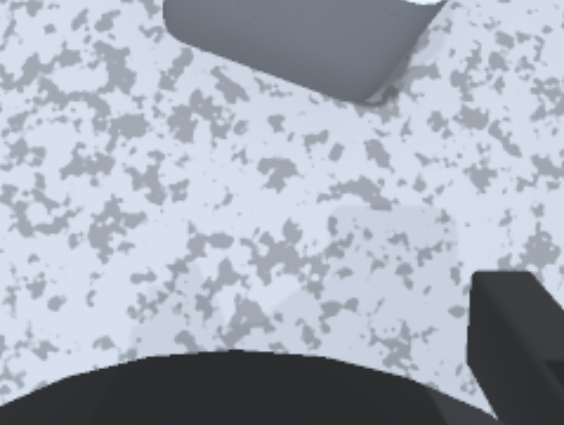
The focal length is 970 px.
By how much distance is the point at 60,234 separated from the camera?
31.3 centimetres

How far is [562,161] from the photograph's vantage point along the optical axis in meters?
0.341

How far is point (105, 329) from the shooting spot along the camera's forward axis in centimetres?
31.0

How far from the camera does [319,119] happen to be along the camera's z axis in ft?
1.090
